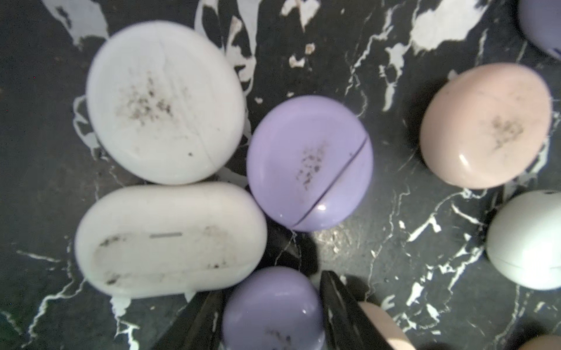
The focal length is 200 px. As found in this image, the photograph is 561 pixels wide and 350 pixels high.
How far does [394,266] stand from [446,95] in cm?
8.0

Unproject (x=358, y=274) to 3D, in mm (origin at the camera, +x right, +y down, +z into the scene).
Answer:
(44, 51, 102)

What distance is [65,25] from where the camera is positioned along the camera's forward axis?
0.07 m

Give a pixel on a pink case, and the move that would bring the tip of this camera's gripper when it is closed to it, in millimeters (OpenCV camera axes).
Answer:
(486, 127), offset (77, -65, -24)

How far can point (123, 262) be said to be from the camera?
0.06 m

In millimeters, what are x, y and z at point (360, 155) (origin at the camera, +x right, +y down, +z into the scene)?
(30, -5, 67)

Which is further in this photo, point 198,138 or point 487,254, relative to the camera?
point 487,254

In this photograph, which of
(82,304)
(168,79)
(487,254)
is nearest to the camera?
(168,79)

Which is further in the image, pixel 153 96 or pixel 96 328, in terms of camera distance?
pixel 96 328

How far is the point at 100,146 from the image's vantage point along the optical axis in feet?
0.25

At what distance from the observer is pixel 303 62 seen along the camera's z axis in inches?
3.06

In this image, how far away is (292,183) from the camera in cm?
6.7

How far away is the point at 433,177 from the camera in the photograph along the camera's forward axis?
3.75 inches

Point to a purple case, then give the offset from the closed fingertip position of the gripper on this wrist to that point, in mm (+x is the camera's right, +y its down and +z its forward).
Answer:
(273, 315), offset (-1, 1, -21)

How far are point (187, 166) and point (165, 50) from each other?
3.2 cm

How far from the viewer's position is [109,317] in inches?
3.59

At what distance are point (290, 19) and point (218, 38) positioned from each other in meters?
0.03

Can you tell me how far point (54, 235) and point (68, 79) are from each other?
60 mm

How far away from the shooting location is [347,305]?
7.3cm
